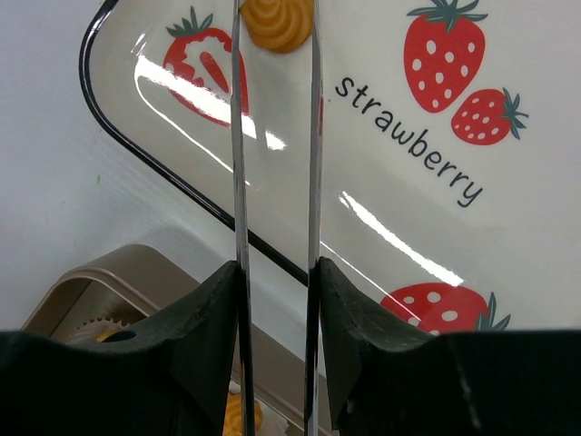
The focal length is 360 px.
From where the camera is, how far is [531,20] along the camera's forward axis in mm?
197

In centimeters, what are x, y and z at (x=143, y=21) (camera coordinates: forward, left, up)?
(20.0, 8.3, 11.2)

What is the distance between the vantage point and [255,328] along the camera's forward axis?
0.23 m

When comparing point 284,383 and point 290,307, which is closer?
point 284,383

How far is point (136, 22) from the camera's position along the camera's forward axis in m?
0.20

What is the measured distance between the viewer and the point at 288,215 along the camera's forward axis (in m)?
0.22

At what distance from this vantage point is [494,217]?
0.21 metres

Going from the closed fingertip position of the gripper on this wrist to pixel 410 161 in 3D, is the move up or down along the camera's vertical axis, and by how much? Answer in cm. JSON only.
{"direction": "up", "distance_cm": 5.4}

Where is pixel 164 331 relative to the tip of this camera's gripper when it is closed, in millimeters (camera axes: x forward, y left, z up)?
(-73, 22, -5)

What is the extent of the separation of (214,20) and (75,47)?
0.08m

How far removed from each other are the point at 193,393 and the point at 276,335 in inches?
6.41

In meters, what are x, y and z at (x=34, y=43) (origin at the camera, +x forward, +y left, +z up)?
(0.206, 0.150, 0.103)

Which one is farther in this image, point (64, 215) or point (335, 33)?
point (64, 215)

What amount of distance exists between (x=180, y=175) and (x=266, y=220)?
5.8cm

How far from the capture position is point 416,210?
0.707 ft

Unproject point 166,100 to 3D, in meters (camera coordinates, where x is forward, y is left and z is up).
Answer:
(0.207, 0.073, 0.070)

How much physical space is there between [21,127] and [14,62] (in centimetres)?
3.7

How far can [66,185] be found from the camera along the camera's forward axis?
0.717ft

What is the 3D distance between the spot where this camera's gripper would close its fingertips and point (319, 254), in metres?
0.07

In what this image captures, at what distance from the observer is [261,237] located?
0.718ft

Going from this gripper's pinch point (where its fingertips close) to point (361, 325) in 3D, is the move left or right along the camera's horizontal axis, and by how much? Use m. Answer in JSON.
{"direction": "right", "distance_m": 0.021}

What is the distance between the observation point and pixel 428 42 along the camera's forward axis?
0.656 feet

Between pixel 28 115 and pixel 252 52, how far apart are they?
0.14 m

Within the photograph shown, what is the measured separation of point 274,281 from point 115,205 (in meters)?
0.11
